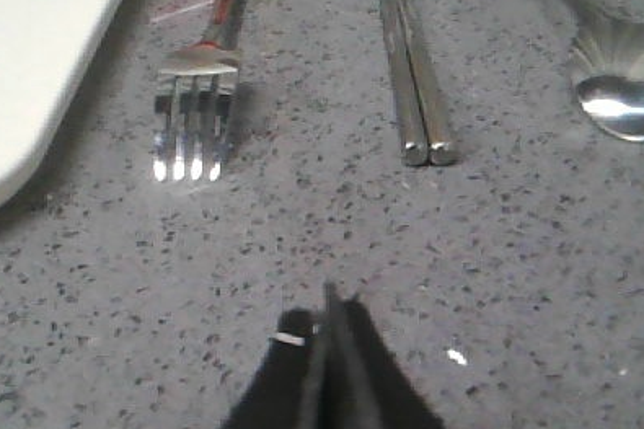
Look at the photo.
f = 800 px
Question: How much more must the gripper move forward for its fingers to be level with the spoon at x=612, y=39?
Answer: 15.4 cm

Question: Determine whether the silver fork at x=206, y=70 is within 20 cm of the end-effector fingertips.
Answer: yes

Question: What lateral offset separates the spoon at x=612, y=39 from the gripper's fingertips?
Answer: right by 9.0 cm

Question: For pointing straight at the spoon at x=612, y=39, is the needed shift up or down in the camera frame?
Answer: up

